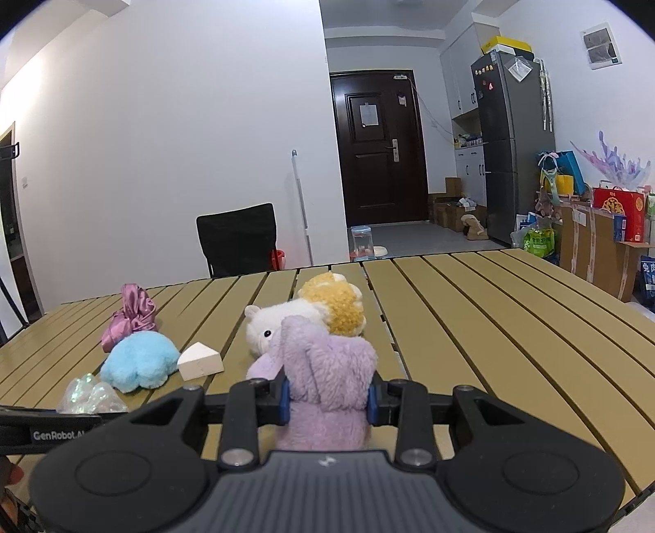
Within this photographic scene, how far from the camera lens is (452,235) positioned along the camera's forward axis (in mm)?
3064

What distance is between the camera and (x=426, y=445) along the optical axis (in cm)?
6.0

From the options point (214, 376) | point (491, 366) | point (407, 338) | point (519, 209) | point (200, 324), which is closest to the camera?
point (491, 366)

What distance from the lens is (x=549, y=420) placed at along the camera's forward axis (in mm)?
157

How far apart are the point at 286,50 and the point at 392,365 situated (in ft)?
6.046

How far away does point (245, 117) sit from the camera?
146.5 cm

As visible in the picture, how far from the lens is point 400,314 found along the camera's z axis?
1.138ft

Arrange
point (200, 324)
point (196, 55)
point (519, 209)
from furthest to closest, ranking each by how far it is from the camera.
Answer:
point (519, 209) > point (196, 55) > point (200, 324)

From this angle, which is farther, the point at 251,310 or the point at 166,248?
the point at 166,248

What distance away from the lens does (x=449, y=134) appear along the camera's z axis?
11.298 feet

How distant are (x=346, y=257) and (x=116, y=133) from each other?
176.7 centimetres

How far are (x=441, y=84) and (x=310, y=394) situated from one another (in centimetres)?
450.3

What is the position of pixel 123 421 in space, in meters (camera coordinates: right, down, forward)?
(-0.053, 0.032, 0.060)

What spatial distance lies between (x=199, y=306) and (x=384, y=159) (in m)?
3.736

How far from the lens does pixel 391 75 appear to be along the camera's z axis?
10.456 ft

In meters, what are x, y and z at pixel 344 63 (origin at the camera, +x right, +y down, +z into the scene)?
(0.210, -3.068, 3.148)

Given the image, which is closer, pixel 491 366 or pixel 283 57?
pixel 491 366

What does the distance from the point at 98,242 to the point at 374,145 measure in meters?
3.290

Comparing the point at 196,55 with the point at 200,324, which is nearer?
the point at 200,324

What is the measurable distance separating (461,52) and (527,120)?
1522mm

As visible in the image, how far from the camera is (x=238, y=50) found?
1.298 m

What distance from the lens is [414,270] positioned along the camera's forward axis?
487 millimetres

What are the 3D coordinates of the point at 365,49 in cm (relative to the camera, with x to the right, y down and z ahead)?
(48.6, -329.4, 305.3)
